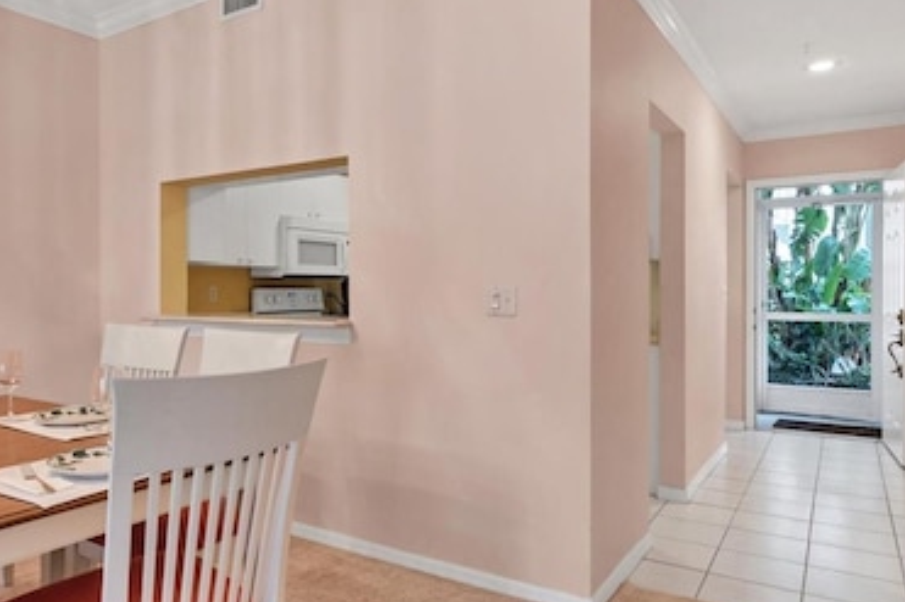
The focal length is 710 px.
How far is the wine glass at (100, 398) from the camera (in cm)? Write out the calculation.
Opposite edges: (105, 365), (101, 431)
Real span ≈ 19.9 cm
Span in the image = √((105 - 101)² + (431 - 365)²) = 66 px
Distance = focal length × real span / span in the image = 710 × 19.9 / 66 = 214.1 cm
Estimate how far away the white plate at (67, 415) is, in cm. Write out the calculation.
Opposite edges: (33, 419), (109, 416)
Real span ≈ 23.0 cm
Span in the image = √((109 - 33)² + (419 - 416)²) = 76 px
Distance = focal length × real span / span in the image = 710 × 23.0 / 76 = 214.9 cm
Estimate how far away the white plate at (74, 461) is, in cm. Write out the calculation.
Opposite edges: (47, 467), (110, 462)
Real span ≈ 14.0 cm
Span in the image = √((110 - 47)² + (467 - 462)²) = 63 px
Distance = focal length × real span / span in the image = 710 × 14.0 / 63 = 157.8 cm
